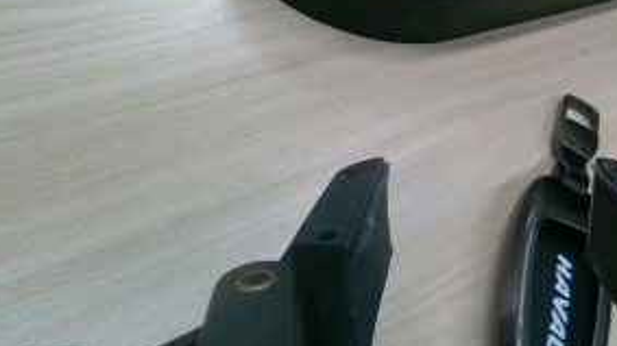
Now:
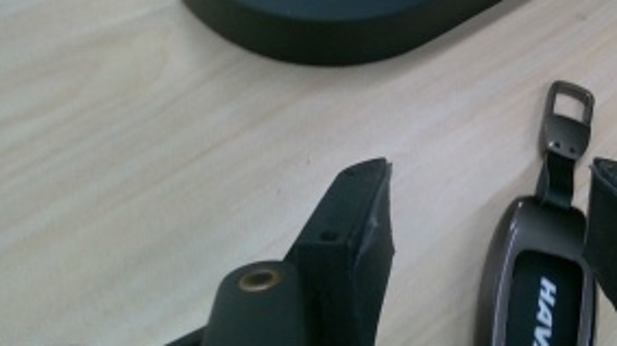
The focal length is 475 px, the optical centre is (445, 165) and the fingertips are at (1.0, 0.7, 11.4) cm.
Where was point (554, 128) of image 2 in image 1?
[568, 130]
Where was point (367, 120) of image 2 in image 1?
[396, 89]
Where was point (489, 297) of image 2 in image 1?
[512, 260]
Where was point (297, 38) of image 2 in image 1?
out of view
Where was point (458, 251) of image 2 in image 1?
[477, 221]
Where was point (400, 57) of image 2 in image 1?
[428, 45]
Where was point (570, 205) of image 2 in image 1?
[585, 192]
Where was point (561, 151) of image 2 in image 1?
[575, 149]
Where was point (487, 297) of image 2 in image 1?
[509, 260]
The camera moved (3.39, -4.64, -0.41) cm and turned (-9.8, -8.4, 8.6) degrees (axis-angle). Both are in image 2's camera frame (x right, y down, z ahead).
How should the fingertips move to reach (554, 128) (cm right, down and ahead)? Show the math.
Same point in image 1: (568, 130)
Lens distortion: small
Without the rotation = (568, 130) rotated by (9.8, 8.4, -8.6) degrees = (637, 17)
Shift in y = 17 − 128 = -111 px
Pixels from centre = 17 − 165 = -148 px
Depth = (focal length × move down − pixels from centre × move ahead) ÷ shift = (475 × (-4.64) − (-148) × (-0.41)) ÷ (-111) = (-2204 − 60.68) ÷ (-111) = -2264.68 ÷ (-111) = 20.4 cm
Right of the camera = (x − centre x) × depth ÷ focal length = (554 − 445) × 20.4 ÷ 475 = 4.7 cm
Down from the camera = (y − centre y) × depth ÷ focal length = (128 − 165) × 20.4 ÷ 475 = -1.6 cm
From the fingertips = (right, down, depth) − fingertips = (4.7, -1.6, 20.4) − (1.0, 0.7, 11.4) = (3.7, -2.3, 9.0) cm
Between the fingers? no
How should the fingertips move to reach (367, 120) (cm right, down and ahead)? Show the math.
Same point in image 1: (396, 89)
Lens distortion: small
Without the rotation = (396, 89) rotated by (9.8, 8.4, -8.6) degrees = (448, 7)
Shift in y = 7 − 120 = -113 px
Pixels from centre = 7 − 165 = -158 px
Depth = (focal length × move down − pixels from centre × move ahead) ÷ shift = (475 × (-4.64) − (-158) × (-0.41)) ÷ (-113) = (-2204 − 64.78) ÷ (-113) = -2268.78 ÷ (-113) = 20.1 cm
Right of the camera = (x − centre x) × depth ÷ focal length = (367 − 445) × 20.1 ÷ 475 = -3.3 cm
Down from the camera = (y − centre y) × depth ÷ focal length = (120 − 165) × 20.1 ÷ 475 = -1.9 cm
From the fingertips = (right, down, depth) − fingertips = (-3.3, -1.9, 20.1) − (1.0, 0.7, 11.4) = (-4.3, -2.6, 8.7) cm
Between the fingers? no
